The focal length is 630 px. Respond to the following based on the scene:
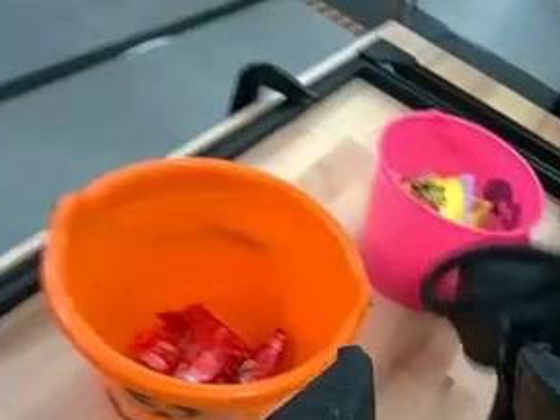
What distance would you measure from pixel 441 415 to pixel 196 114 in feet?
5.54

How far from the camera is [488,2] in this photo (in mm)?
3306

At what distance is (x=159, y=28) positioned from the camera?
2242mm

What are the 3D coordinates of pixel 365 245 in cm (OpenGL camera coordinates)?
(7.5, -3.0, -54.1)

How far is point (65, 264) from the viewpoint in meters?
0.33

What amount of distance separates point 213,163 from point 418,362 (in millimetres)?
230

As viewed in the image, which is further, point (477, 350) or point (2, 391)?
point (2, 391)

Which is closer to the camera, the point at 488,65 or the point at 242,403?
the point at 242,403

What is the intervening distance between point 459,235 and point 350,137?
0.27 m

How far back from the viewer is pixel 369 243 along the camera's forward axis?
531 millimetres

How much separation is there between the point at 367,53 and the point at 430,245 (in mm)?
396

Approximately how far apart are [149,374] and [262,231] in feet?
0.50

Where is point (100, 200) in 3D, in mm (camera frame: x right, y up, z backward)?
(-95, 4, -365)

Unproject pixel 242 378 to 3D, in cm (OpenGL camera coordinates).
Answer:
(-2.2, -10.5, -39.8)

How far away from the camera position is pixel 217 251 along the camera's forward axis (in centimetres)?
43.7

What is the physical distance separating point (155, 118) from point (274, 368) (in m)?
1.66

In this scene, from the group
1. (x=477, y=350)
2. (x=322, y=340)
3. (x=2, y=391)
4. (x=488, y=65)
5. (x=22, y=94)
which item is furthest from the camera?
(x=488, y=65)

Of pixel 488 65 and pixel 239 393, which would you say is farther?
pixel 488 65

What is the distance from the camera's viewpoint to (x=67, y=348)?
0.44 meters

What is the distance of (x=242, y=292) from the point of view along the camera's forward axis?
444 millimetres

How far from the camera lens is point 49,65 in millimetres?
2058

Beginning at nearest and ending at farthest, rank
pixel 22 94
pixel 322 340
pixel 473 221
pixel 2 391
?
pixel 322 340 < pixel 2 391 < pixel 473 221 < pixel 22 94

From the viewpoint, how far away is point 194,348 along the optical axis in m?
0.41
